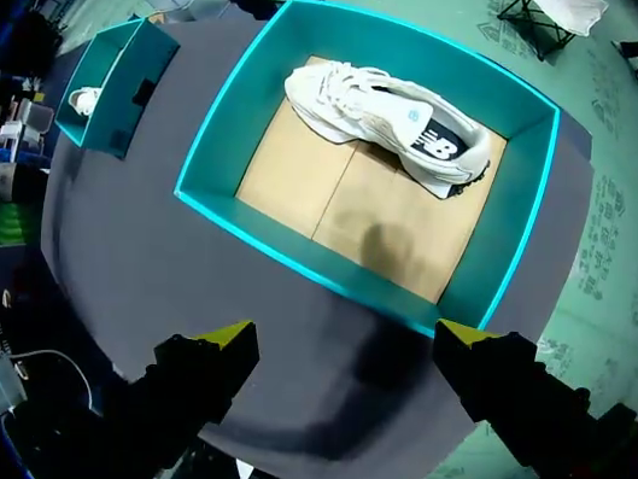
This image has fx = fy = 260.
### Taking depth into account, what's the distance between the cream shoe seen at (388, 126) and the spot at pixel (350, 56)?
~186mm

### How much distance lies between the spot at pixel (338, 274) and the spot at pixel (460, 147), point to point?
~220mm

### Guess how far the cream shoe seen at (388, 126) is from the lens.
~228mm

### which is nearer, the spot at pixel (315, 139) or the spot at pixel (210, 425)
the spot at pixel (315, 139)

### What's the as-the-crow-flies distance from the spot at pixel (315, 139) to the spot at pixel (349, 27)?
~175mm

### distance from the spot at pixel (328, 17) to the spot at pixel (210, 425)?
~820mm

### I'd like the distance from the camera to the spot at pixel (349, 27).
~244mm

